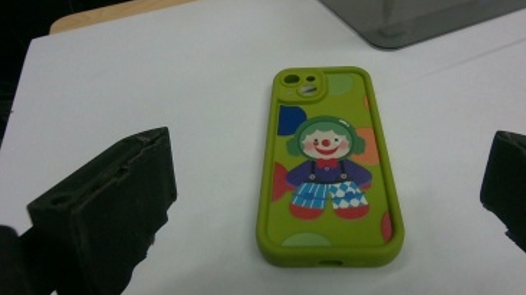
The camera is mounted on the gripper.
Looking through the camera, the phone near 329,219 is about 6.4 inches away.
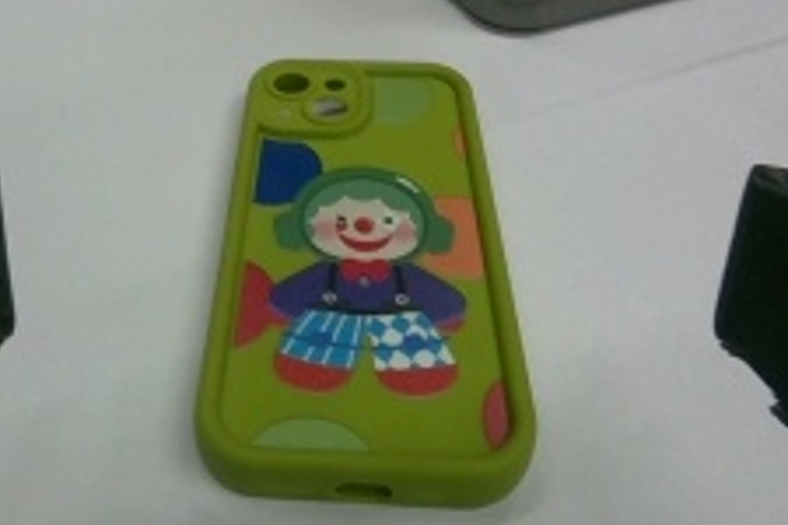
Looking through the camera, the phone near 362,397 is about 6.8 inches away.
